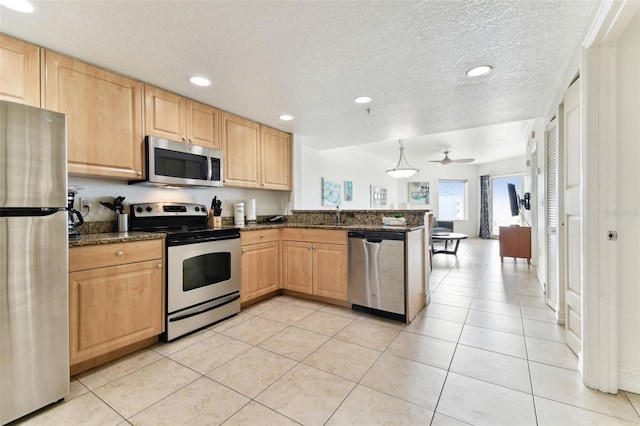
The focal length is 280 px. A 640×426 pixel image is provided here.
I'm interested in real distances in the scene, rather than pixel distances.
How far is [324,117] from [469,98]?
1.56 metres

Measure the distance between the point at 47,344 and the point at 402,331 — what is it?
2.45m

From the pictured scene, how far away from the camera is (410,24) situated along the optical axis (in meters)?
1.71

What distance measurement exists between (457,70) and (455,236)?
408 centimetres

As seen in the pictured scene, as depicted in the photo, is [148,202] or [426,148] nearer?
[148,202]

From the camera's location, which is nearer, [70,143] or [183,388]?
[183,388]

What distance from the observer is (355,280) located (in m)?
2.95

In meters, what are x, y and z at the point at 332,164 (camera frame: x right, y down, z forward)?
(0.26, -0.99, 5.77)

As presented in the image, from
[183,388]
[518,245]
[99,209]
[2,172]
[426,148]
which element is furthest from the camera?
[426,148]

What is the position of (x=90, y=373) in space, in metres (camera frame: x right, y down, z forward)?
(-1.54, 1.08, 1.89)

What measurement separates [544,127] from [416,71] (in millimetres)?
2271

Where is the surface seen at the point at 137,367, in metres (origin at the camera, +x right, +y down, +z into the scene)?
(-1.27, 1.08, 1.96)

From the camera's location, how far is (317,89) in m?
2.64

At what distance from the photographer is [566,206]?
2.24 metres

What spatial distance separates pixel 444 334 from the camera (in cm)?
244

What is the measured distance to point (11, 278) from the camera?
1.43 meters

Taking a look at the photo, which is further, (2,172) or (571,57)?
(571,57)

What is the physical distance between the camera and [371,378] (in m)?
1.81

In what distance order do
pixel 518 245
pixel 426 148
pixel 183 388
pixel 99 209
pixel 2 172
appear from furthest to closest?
pixel 426 148
pixel 518 245
pixel 99 209
pixel 183 388
pixel 2 172

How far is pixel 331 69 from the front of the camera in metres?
2.26

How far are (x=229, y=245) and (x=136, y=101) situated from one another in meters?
1.49

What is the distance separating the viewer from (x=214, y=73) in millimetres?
2309

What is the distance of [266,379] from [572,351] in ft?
7.34
